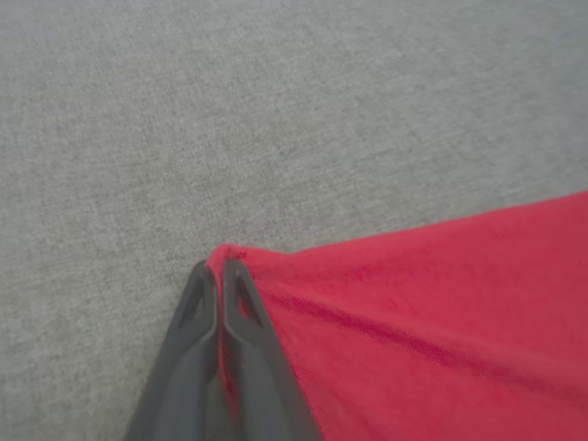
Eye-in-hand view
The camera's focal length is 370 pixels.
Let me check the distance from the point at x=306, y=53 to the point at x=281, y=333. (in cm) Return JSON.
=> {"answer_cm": 10.5}
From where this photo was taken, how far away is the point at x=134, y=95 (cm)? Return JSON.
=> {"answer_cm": 11.6}
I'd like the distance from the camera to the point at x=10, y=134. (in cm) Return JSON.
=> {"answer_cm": 9.8}
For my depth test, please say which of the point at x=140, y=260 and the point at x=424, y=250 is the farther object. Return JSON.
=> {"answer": "point at x=424, y=250"}
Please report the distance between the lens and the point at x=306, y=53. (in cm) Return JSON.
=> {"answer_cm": 14.3}
